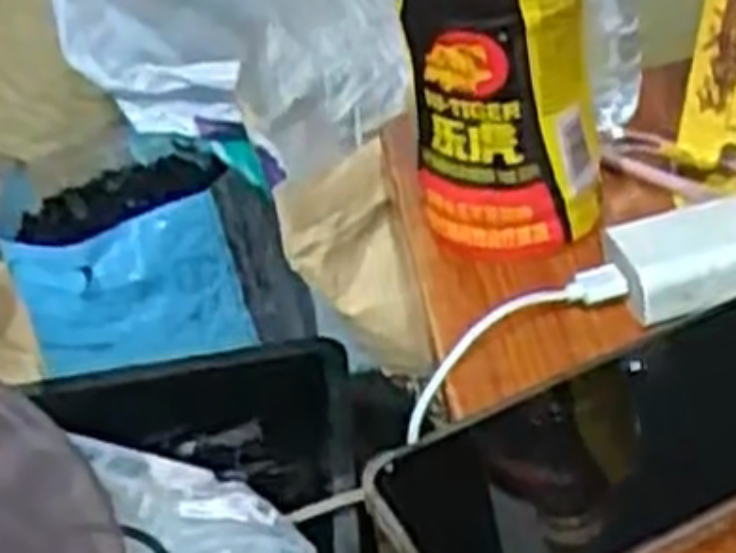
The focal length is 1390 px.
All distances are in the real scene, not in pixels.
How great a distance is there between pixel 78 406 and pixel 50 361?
0.126 feet

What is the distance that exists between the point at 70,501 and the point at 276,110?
0.283m

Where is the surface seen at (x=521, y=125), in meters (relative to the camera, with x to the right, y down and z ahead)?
(0.055, -0.054, 0.494)

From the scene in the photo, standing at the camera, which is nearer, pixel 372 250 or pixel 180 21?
pixel 372 250

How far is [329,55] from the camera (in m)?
0.838

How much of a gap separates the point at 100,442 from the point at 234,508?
18.8 cm

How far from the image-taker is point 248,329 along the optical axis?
103.0 cm

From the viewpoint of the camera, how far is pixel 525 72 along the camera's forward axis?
47.6cm

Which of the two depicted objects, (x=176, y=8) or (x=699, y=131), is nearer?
(x=699, y=131)

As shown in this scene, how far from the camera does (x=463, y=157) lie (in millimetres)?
508

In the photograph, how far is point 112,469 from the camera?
38.14 inches

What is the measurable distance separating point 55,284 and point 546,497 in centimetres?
49.5

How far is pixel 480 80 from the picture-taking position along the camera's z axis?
48.2 cm

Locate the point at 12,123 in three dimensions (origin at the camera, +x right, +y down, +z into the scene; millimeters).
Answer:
(-364, -158, 1459)

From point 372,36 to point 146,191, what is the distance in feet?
0.894

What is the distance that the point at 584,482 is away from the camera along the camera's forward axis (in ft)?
1.960

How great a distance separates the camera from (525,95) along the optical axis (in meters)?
0.485

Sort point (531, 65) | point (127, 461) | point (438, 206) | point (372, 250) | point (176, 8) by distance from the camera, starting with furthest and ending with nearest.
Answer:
point (176, 8) > point (127, 461) > point (372, 250) > point (438, 206) > point (531, 65)

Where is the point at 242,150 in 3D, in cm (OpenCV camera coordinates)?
(-9.2, -9.3, 102.9)

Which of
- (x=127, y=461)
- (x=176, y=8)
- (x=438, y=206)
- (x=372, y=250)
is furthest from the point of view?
(x=176, y=8)

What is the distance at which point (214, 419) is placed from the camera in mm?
1019

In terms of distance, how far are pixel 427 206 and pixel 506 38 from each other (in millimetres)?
90

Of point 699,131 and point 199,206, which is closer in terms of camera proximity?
point 699,131
